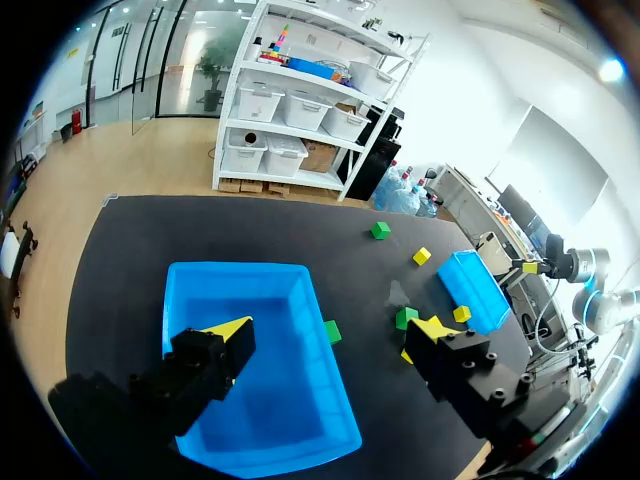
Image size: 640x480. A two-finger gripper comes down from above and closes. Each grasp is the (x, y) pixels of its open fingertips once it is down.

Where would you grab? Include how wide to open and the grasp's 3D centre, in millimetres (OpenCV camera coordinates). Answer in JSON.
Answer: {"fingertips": [[370, 222], [384, 244]], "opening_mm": 70, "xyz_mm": [113, -27, 493]}

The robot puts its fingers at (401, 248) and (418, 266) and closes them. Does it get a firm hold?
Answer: No

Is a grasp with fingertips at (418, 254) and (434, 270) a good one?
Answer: No

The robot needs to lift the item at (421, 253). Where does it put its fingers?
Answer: [[411, 250], [427, 266]]

